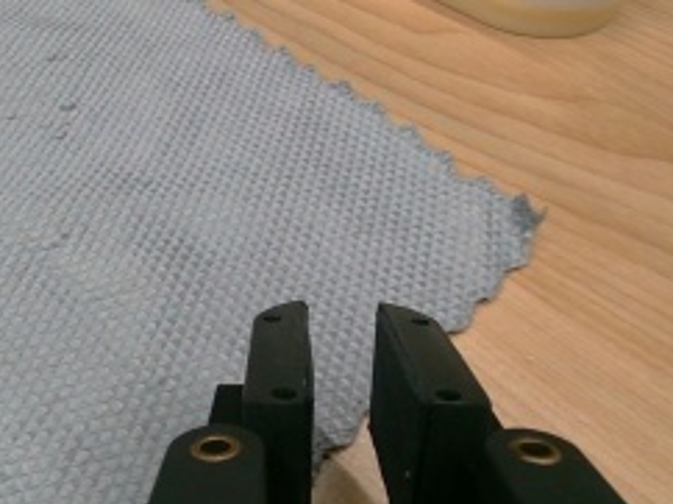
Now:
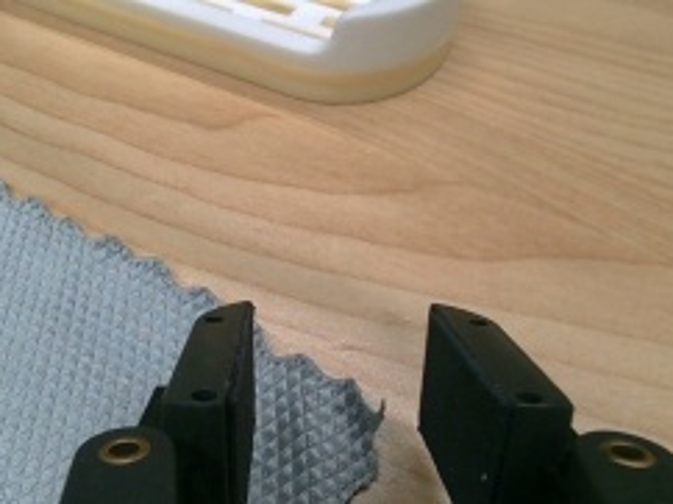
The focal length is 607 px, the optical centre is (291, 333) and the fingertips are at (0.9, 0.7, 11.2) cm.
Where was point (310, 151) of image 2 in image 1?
[493, 61]
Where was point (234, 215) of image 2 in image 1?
[430, 89]
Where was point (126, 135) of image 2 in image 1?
[350, 23]
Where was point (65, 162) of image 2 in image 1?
[302, 32]
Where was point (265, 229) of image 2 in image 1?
[453, 102]
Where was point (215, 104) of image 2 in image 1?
[421, 16]
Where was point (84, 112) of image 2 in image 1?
[318, 3]
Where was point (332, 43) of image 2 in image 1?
out of view
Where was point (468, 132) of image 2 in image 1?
[622, 71]
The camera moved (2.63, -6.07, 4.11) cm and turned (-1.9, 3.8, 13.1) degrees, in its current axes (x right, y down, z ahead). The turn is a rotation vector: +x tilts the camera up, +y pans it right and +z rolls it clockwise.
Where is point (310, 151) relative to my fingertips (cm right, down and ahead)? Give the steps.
Match in image 1: (493, 61)
Lens distortion: small
Without the rotation = (493, 61) rotated by (1.9, -3.8, -13.1) degrees = (384, 7)
Disparity in y = 7 − 151 = -144 px
Pixels from centre = 7 − 333 = -326 px
Depth = (focal length × move down − pixels from centre × move ahead) ÷ disparity = (607 × (-6.07) − (-326) × 4.11) ÷ (-144) = (-3684.49 − (-1339.86)) ÷ (-144) = -2344.63 ÷ (-144) = 16.3 cm
Right of the camera = (x − centre x) × depth ÷ focal length = (310 − 291) × 16.3 ÷ 607 = 0.5 cm
Down from the camera = (y − centre y) × depth ÷ focal length = (151 − 333) × 16.3 ÷ 607 = -4.9 cm
From the fingertips = (right, down, depth) − fingertips = (0.5, -4.9, 16.3) − (0.9, 0.7, 11.2) = (-0.4, -5.6, 5.1) cm
Between the fingers? no
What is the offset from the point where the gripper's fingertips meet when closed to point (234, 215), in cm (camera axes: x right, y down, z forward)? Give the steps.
Match in image 1: (430, 89)
Lens distortion: small
Without the rotation = (430, 89) rotated by (1.9, -3.8, -13.1) degrees = (329, 47)
Disparity in y = 47 − 215 = -168 px
Pixels from centre = 47 − 333 = -286 px
Depth = (focal length × move down − pixels from centre × move ahead) ÷ disparity = (607 × (-6.07) − (-286) × 4.11) ÷ (-168) = (-3684.49 − (-1175.46)) ÷ (-168) = -2509.03 ÷ (-168) = 14.9 cm
Right of the camera = (x − centre x) × depth ÷ focal length = (234 − 291) × 14.9 ÷ 607 = -1.4 cm
Down from the camera = (y − centre y) × depth ÷ focal length = (215 − 333) × 14.9 ÷ 607 = -2.9 cm
From the fingertips = (right, down, depth) − fingertips = (-1.4, -2.9, 14.9) − (0.9, 0.7, 11.2) = (-2.3, -3.6, 3.7) cm
Between the fingers? no
